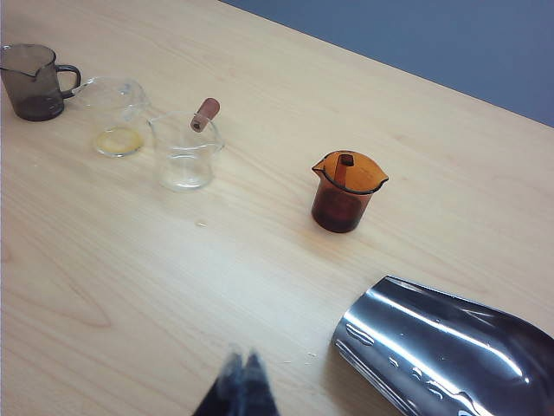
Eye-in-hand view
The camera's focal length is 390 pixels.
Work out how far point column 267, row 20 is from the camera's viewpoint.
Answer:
70.9 cm
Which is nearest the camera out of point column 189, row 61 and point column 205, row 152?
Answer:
point column 205, row 152
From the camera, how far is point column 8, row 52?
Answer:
40.7 cm
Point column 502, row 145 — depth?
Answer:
55.1 cm
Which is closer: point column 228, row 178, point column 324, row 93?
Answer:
point column 228, row 178
